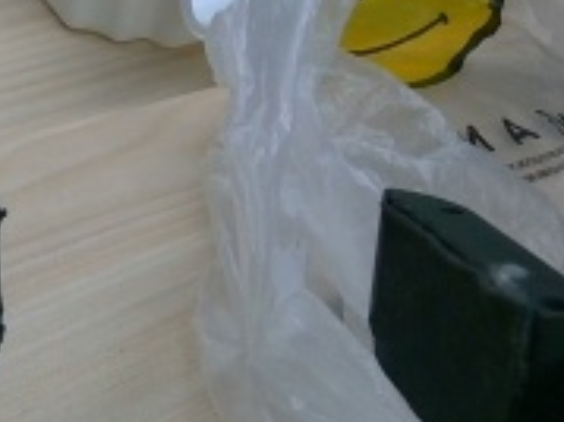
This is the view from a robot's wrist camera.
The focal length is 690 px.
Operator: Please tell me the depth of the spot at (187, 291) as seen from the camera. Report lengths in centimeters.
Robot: It's 21.3 cm away.
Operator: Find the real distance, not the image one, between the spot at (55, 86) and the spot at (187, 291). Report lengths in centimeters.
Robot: roughly 10.3 cm
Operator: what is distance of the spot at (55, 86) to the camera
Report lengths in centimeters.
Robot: I'd say 25.5 cm.
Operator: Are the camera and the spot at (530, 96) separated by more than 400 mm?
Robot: No.
